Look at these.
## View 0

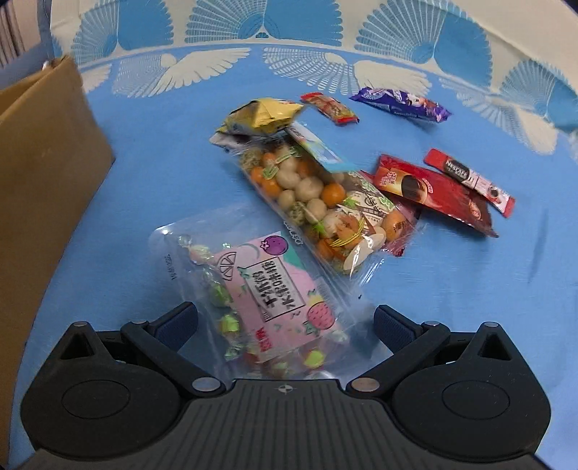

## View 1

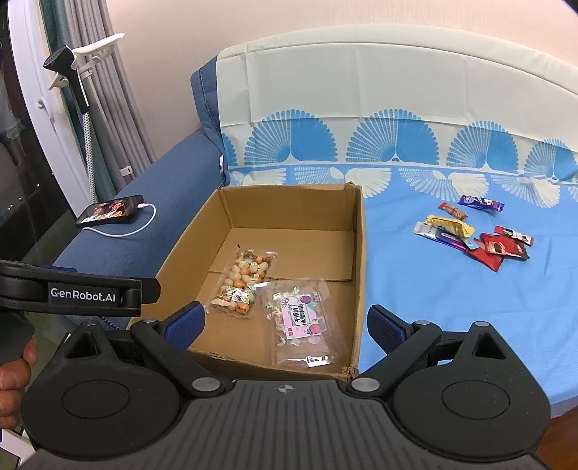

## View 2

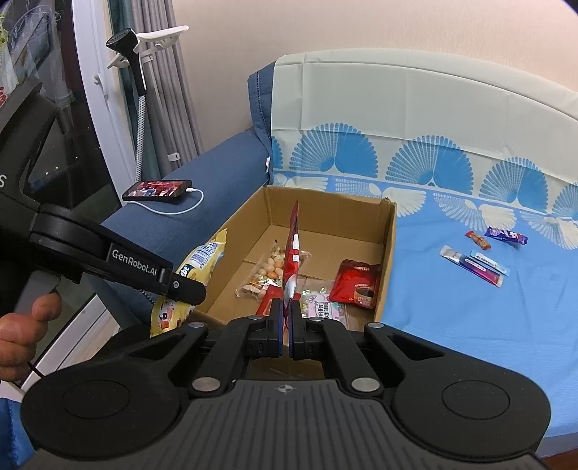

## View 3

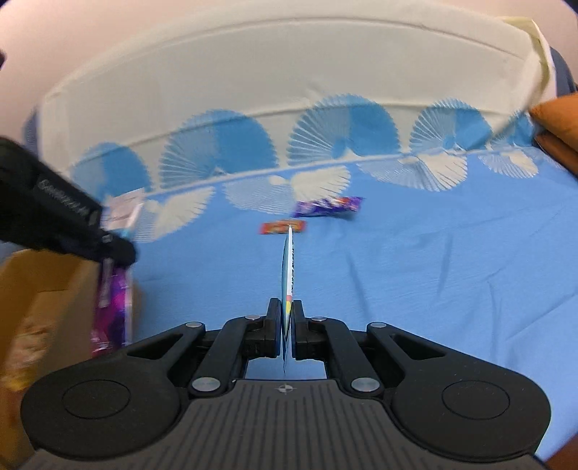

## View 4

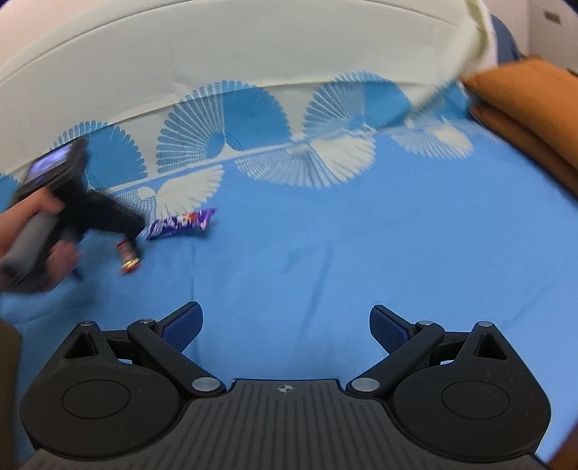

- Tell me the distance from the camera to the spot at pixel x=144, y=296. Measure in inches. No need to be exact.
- 11 inches.
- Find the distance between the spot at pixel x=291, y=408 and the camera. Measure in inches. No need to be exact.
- 2 inches.
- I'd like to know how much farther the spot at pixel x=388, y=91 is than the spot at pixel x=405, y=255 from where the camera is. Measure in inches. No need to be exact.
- 8 inches.
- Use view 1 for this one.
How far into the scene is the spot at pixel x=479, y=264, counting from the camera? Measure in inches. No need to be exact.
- 17 inches.
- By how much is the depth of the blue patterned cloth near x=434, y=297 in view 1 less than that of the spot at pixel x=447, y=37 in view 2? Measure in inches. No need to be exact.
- 6 inches.
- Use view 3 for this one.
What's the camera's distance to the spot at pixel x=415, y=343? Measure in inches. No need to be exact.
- 3 inches.
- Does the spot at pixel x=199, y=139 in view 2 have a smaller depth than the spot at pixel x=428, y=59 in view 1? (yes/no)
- No.
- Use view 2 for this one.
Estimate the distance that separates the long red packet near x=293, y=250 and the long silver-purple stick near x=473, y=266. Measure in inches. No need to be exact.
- 20 inches.
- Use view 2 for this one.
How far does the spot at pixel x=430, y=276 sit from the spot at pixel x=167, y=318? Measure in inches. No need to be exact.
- 19 inches.
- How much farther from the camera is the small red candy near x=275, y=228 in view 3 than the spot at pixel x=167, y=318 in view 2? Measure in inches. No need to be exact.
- 10 inches.
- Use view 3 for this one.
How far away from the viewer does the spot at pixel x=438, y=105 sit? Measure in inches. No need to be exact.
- 21 inches.
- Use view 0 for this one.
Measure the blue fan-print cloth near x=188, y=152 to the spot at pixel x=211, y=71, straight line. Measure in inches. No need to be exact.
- 8 inches.
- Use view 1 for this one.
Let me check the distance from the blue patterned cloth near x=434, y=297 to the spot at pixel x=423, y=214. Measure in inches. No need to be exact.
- 9 inches.
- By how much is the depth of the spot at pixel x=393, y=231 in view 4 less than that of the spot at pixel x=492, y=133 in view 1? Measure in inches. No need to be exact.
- 10 inches.
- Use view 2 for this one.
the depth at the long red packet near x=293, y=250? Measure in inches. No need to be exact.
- 6 inches.
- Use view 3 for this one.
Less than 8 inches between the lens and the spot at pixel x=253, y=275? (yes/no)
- No.
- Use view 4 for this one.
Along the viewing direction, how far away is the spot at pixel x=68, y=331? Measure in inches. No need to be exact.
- 10 inches.
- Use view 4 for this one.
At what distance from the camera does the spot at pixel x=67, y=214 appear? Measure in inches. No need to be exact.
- 8 inches.
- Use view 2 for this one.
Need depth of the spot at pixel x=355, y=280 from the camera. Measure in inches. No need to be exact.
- 18 inches.
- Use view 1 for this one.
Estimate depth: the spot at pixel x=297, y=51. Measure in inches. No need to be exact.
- 24 inches.
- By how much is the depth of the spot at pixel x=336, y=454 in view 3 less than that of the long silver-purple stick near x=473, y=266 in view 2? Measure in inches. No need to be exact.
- 17 inches.
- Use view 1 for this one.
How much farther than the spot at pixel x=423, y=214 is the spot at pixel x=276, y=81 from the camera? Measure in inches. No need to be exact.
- 4 inches.
